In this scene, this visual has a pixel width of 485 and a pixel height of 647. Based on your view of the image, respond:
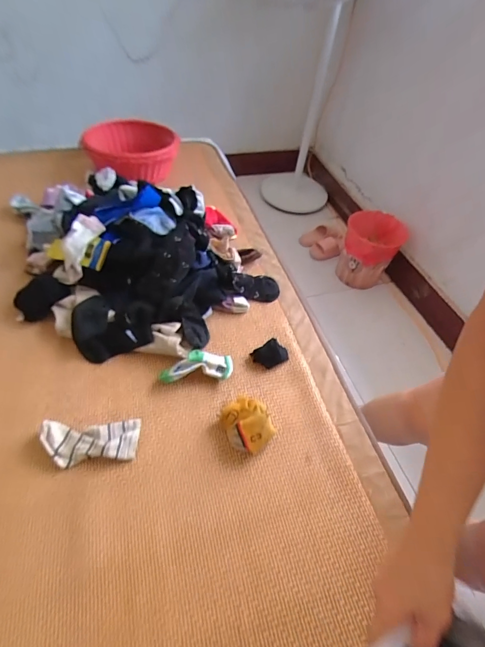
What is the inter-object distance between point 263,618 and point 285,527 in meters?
0.11

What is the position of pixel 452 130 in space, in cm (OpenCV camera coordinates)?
(97.1, -89.0, 159.9)

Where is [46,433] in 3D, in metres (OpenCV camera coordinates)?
(-0.311, 0.174, 0.549)

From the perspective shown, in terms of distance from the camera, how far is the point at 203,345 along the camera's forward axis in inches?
27.34

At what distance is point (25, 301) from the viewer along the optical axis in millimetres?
699

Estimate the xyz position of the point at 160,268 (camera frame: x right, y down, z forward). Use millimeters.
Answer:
(-168, -112, 707)

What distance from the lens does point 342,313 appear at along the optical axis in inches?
55.12

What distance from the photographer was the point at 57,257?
0.74m

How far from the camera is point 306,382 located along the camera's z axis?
0.65 m

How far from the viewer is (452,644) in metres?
0.36

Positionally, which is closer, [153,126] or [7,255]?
[7,255]

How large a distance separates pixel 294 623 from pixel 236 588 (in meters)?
0.08

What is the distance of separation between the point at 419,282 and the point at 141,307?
3.811 ft

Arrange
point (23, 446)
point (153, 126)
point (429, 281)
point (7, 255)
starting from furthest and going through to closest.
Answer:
point (429, 281), point (153, 126), point (7, 255), point (23, 446)

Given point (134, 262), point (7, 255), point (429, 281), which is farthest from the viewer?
point (429, 281)

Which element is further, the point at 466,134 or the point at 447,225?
the point at 466,134

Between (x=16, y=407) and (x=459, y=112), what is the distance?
75.97 inches

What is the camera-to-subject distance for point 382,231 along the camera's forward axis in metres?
1.34

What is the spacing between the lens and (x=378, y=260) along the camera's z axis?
1371 millimetres

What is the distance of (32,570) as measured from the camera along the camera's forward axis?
464 mm

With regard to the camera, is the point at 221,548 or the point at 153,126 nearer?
the point at 221,548

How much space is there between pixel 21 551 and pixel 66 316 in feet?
1.29

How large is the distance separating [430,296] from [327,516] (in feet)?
3.67
